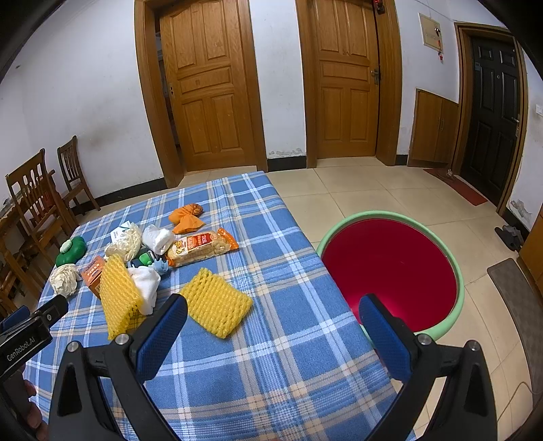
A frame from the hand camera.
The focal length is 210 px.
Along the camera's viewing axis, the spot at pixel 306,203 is 54 inches out.
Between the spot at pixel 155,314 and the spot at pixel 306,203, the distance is 53 inches.
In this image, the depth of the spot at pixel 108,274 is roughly 7 inches.
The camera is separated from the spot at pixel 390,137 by 67 inches.
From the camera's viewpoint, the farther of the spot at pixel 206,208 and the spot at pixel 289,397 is the spot at pixel 206,208.
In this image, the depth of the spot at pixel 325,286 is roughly 9 inches.
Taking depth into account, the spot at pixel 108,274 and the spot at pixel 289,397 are 9 inches apart.
